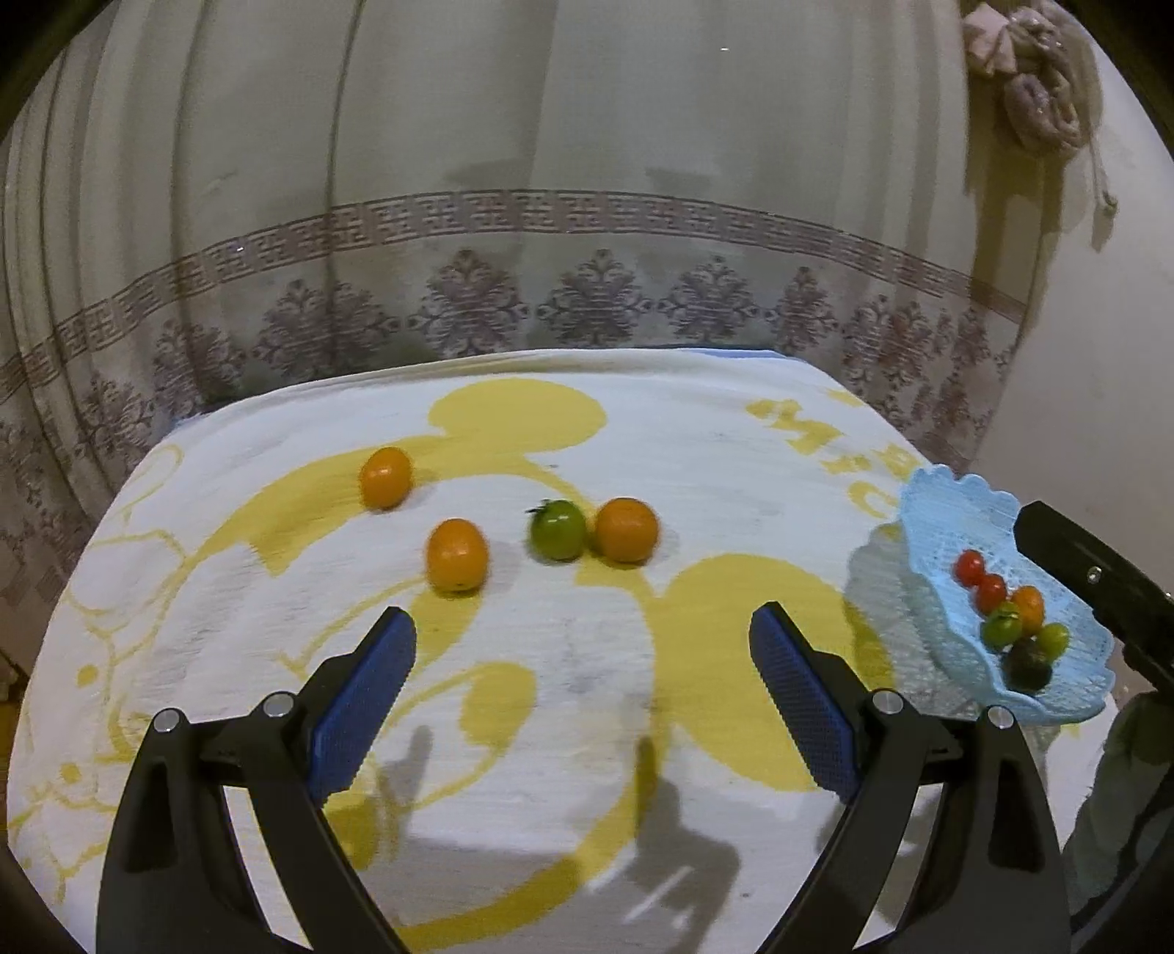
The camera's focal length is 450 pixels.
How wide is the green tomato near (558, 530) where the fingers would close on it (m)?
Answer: 0.034
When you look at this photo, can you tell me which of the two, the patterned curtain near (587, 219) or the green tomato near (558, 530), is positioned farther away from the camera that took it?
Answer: patterned curtain
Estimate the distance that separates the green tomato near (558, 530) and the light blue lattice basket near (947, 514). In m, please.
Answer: 0.290
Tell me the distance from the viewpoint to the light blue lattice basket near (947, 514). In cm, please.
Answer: 25.9
